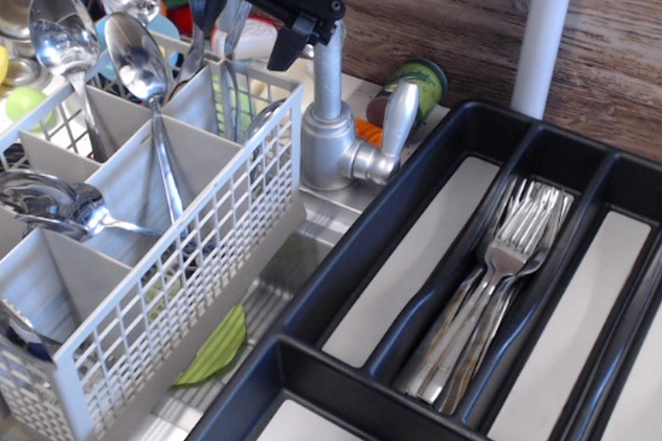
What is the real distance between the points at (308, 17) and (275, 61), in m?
0.044
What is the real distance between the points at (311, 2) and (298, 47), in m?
0.031
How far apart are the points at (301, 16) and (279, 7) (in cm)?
1.4
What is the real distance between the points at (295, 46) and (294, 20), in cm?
1.5
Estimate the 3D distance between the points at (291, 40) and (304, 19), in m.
0.015
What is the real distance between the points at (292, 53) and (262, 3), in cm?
3.3
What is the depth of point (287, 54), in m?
0.507
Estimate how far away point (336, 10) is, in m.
0.476
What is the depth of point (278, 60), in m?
0.517
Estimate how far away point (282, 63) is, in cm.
51.7
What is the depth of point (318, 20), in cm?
49.3
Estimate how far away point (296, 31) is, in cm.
48.5
